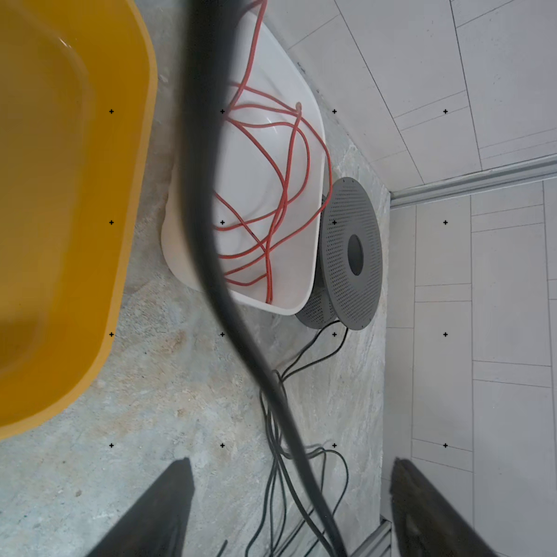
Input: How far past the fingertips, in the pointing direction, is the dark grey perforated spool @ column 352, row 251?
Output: About 36.3 cm.
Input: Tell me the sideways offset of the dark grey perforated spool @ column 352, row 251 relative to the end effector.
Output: About 9.4 cm right.
